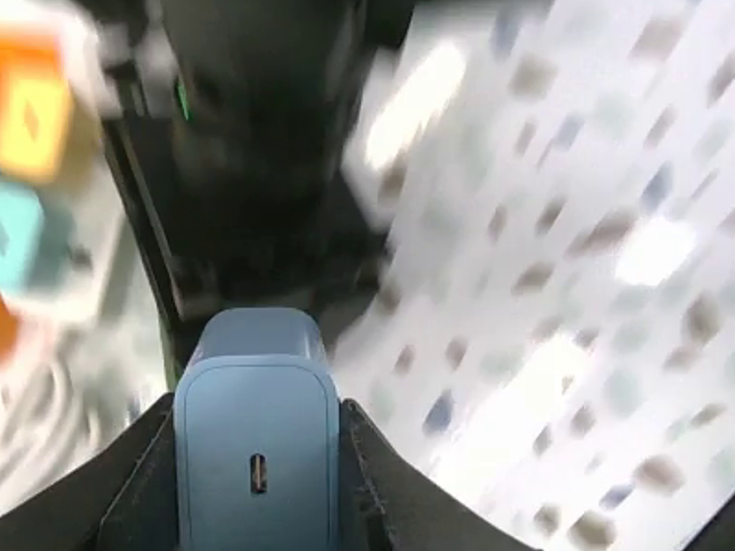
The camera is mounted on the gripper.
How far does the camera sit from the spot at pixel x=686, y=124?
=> approx. 0.356m
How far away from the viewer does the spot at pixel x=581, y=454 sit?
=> approx. 0.343m
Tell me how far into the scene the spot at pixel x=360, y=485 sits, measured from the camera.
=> approx. 0.096m
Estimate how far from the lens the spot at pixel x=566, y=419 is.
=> approx. 0.344m
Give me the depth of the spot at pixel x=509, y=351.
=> approx. 0.346m
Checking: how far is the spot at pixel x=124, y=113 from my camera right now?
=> approx. 0.253m
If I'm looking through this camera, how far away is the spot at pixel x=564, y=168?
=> approx. 0.354m
